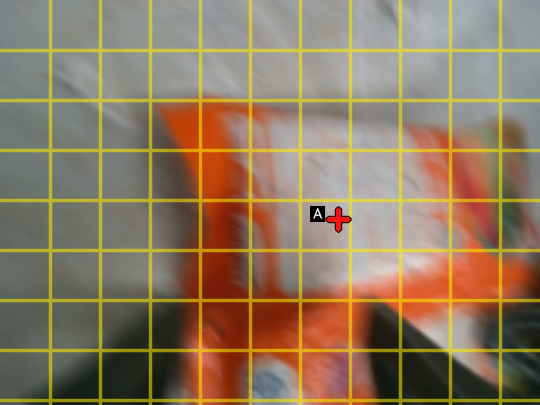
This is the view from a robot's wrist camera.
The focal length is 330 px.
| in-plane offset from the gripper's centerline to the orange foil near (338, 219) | right by 0.020 m, up by 0.022 m |
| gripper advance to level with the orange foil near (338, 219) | 0.018 m |
